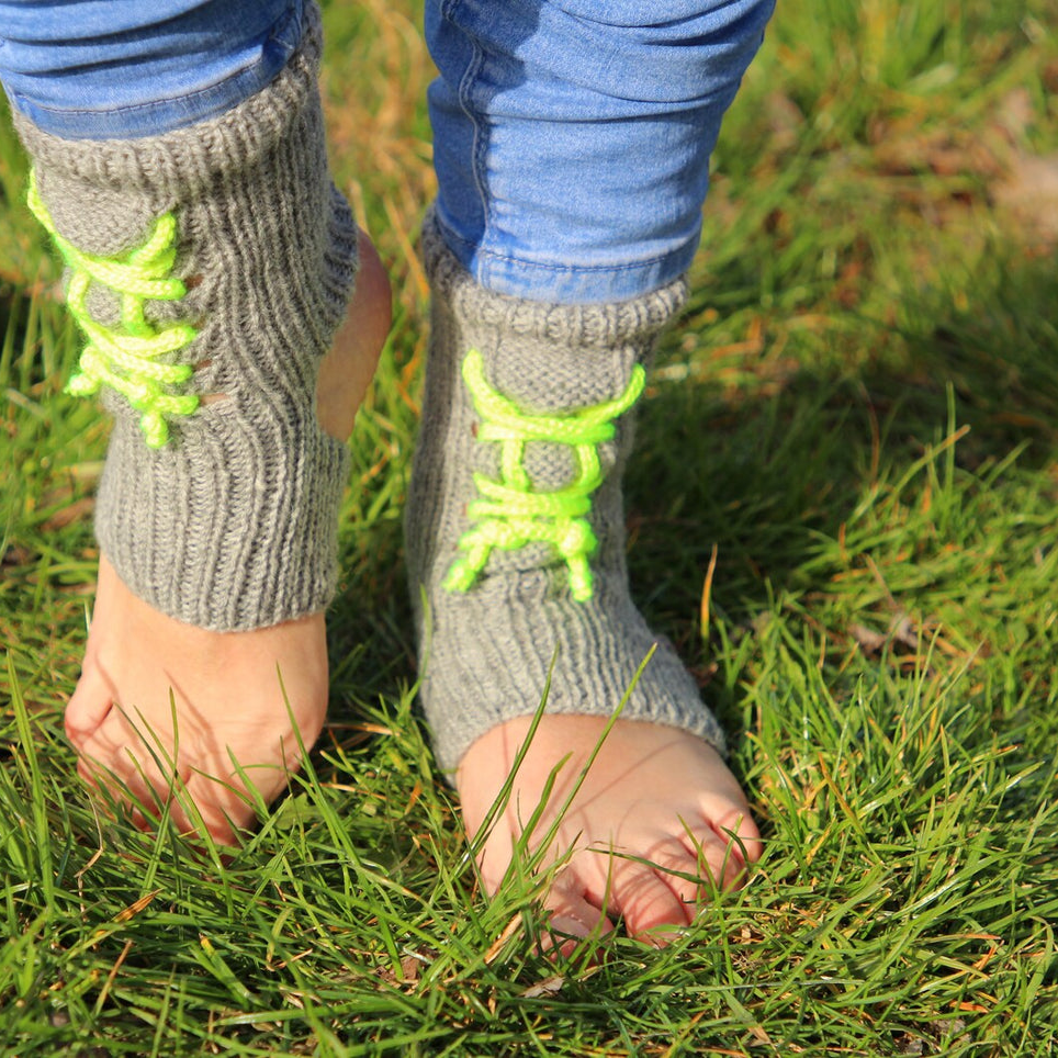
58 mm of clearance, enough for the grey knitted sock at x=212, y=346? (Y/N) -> N.
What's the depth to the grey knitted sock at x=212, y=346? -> 640 mm.
